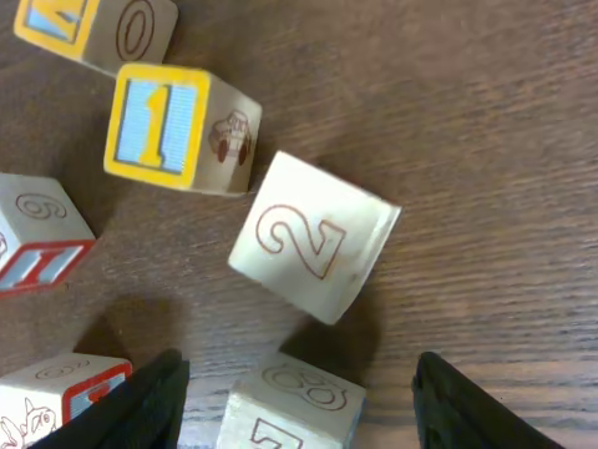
Q: The spot at pixel column 300, row 156 — depth? A rough figure will do. Tell me briefly.
A: 0.13 metres from the camera.
Q: The spot at pixel column 90, row 372 — depth? A rough figure will do. Tell me briefly.
A: 0.13 metres from the camera.
Q: The spot at pixel column 122, row 136 — depth? A rough figure will do. Tell me briefly.
A: 0.11 metres from the camera.
Q: The spot at pixel column 516, row 90 — depth? A rough figure will do. Tell me briefly.
A: 0.11 metres from the camera.
Q: The spot at pixel column 461, row 172 — depth? A rough figure will do. Tell me briefly.
A: 0.11 metres from the camera.
Q: The spot at pixel column 156, row 217 — depth? A rough figure will do. Tell me briefly.
A: 0.14 metres from the camera.
